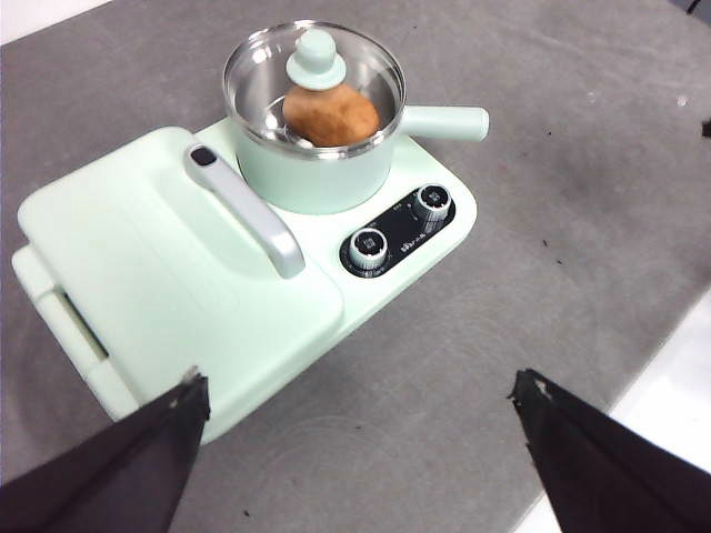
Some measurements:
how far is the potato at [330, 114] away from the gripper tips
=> 34.8 centimetres
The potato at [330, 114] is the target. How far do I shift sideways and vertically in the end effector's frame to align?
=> left: 3.0 centimetres and up: 4.2 centimetres
